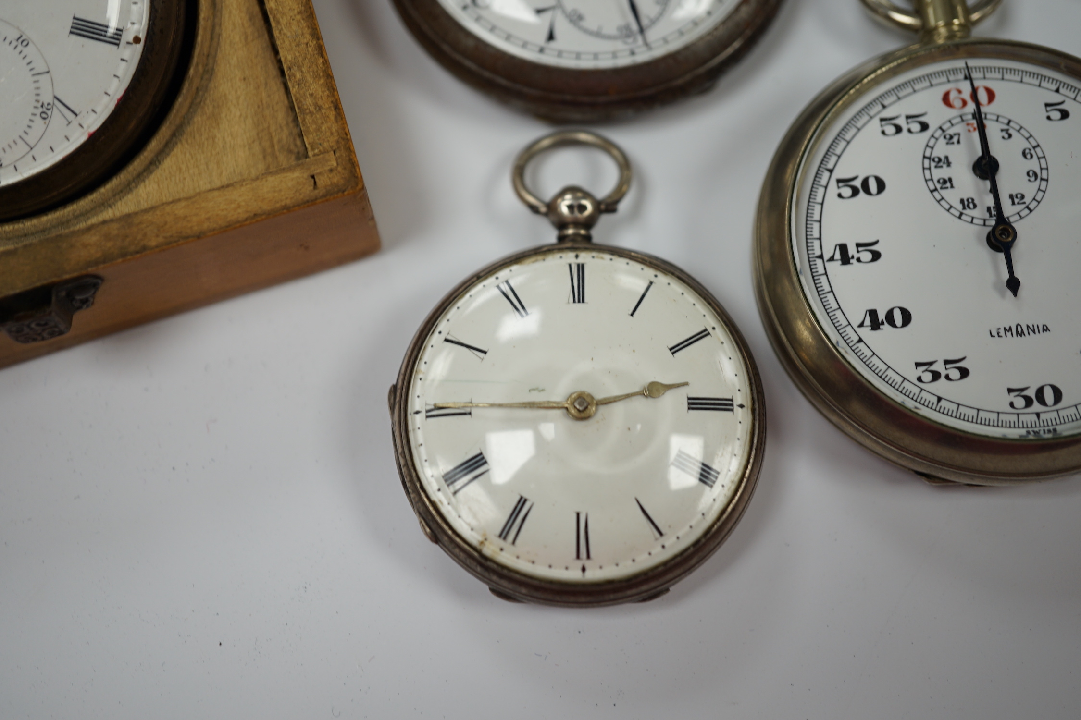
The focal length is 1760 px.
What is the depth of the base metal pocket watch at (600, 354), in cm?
22.0
